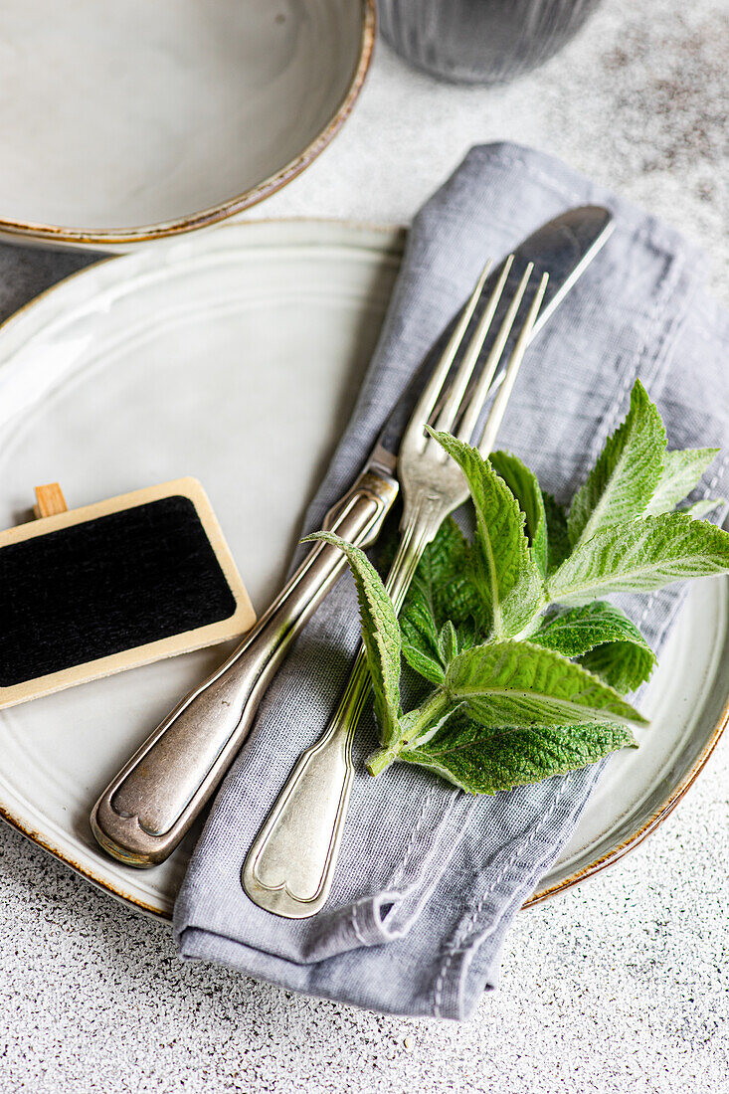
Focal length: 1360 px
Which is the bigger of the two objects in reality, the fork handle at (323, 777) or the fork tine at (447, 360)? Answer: the fork handle
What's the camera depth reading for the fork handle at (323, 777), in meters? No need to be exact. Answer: 0.36 m
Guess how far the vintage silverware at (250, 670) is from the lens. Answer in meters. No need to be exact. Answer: 0.38 m
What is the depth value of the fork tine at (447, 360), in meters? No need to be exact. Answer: 0.43 m
